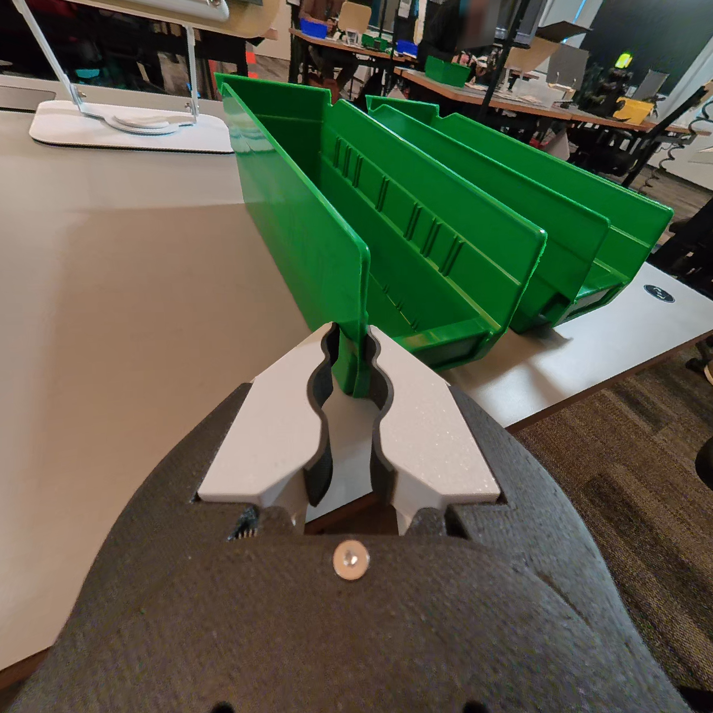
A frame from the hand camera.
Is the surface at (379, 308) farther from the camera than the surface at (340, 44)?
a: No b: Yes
a: No
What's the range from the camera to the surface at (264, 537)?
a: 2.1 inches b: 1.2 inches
a: 2.1 inches
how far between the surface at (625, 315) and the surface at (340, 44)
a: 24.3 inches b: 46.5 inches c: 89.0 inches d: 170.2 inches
d: 170.2 inches
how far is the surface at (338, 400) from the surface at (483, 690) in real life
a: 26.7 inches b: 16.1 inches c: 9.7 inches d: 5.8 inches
d: 5.8 inches
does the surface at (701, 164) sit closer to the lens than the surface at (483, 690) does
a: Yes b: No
b: No
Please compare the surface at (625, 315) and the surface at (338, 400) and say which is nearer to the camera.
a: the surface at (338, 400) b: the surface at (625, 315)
a: the surface at (338, 400)
